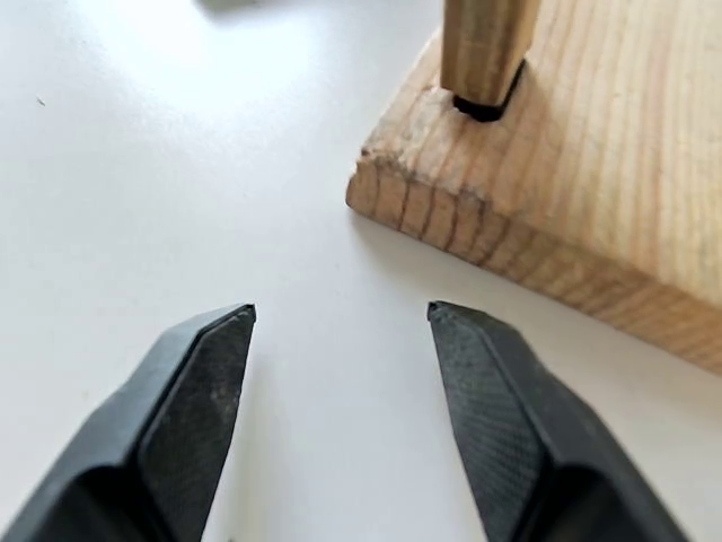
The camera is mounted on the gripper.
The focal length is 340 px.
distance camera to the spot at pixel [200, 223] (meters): 0.121
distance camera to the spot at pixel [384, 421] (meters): 0.100
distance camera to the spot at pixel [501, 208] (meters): 0.094
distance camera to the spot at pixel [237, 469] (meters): 0.093
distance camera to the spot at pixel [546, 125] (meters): 0.105
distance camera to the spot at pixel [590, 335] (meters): 0.109
